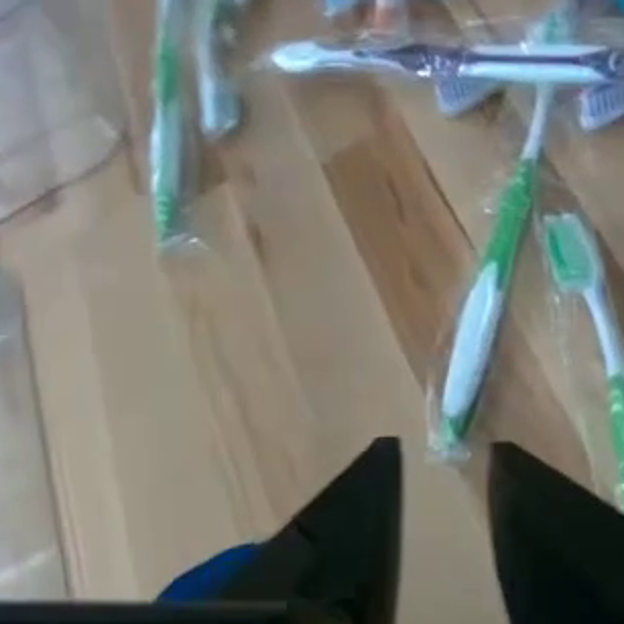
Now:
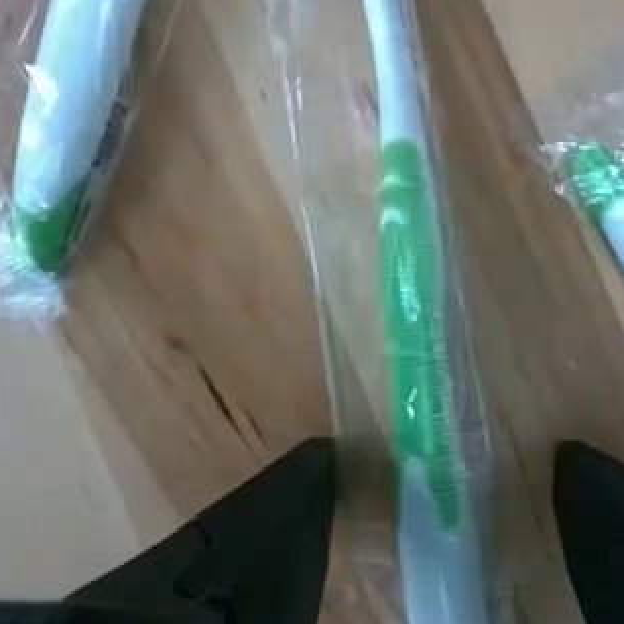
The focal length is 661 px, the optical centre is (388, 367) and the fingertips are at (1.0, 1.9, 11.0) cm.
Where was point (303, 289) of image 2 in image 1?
[576, 447]
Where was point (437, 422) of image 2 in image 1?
out of view
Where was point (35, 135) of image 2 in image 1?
[454, 385]
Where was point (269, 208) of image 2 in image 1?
[557, 409]
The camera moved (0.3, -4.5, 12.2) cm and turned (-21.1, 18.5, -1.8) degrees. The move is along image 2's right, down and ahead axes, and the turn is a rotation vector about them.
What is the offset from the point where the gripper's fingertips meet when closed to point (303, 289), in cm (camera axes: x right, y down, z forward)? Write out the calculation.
Same point in image 1: (576, 447)
Lens distortion: small
Corrected for the turn = (576, 447) rotated by (21.1, -18.5, 1.8) degrees = (358, 202)
Shift in y = 202 - 289 = -87 px
Pixels from centre = 202 - 367 = -165 px
Depth = (focal length × move down - pixels from centre × move ahead) / shift = (661 × (-4.5) - (-165) × 12.2) / (-87) = (-2974.5 - (-2013)) / (-87) = -961.5 / (-87) = 11.1 cm
Right of the camera = (x - centre x) × depth / focal length = (303 - 388) × 11.1 / 661 = -1.4 cm
Down from the camera = (y - centre y) × depth / focal length = (289 - 367) × 11.1 / 661 = -1.3 cm
From the fingertips = (right, down, depth) - fingertips = (-1.4, -1.3, 11.1) - (1.0, 1.9, 11.0) = (-2.4, -3.2, 0.1) cm
Would the fingertips close on that exact spot? no
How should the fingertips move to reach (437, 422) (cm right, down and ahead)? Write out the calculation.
Same point in image 1: out of view, so can't triangulate
Depth ≈ 10.3 cm
Right of the camera = (x - centre x) × depth / focal length = (437 - 388) × 10.3 / 661 = 0.8 cm
Down from the camera = (y - centre y) × depth / focal length = (422 - 367) × 10.3 / 661 = 0.9 cm
From the fingertips = (right, down, depth) - fingertips = (0.8, 0.9, 10.3) - (1.0, 1.9, 11.0) = (-0.2, -1.0, -0.7) cm
Would the fingertips close on that exact spot? maybe
